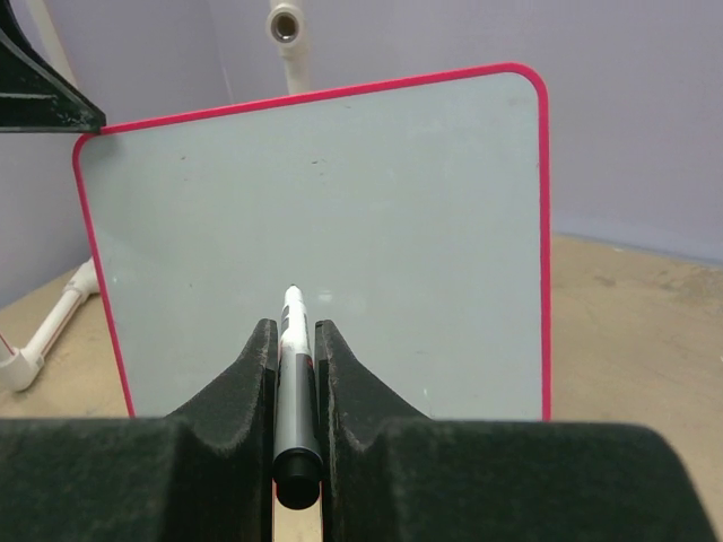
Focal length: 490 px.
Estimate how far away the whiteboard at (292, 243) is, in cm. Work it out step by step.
Physical size ~ 34.4 cm
Endpoints: (91, 246), (548, 241)
Apparent size = sqrt((548 - 91)**2 + (246 - 241)**2) = 457 px
Distance from the camera = focal length * physical size / apparent size = 490 * 34.4 / 457 = 36.9 cm
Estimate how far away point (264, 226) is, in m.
0.36
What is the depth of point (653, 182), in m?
0.56
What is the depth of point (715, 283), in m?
0.50
